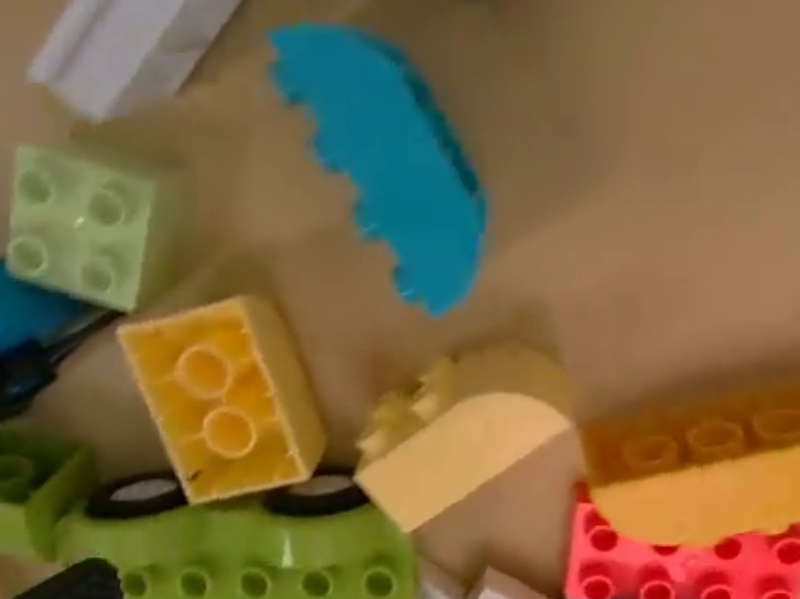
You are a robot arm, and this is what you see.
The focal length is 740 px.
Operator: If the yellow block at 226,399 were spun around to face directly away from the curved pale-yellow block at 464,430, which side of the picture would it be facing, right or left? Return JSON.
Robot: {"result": "left"}
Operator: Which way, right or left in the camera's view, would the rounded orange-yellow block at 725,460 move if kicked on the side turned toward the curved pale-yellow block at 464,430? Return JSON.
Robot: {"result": "right"}
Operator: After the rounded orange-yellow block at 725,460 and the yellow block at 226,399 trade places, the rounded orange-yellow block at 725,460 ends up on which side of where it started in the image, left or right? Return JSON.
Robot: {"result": "left"}
